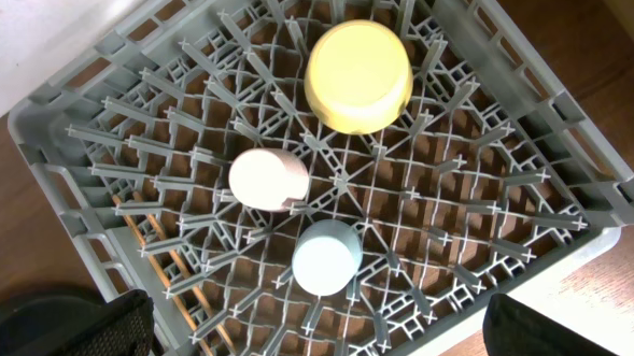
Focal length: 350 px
(1) quick check: the yellow bowl located at <358, 75> left or right of the tool tip
Solution: right
(2) gap between jaw tips and the light-blue cup located at <327, 254> in m? Number only.
Solution: 0.236
(3) Compute the distance along the gripper's forward axis from the finger tips to the yellow bowl located at <358, 75>. (Unit: m) Number only.
Solution: 0.286
(4) Vertically, in the gripper's view, how far is the yellow bowl located at <358, 75> from the jaws' center line in m? Number only. Use signs: + is down.
Solution: -0.023
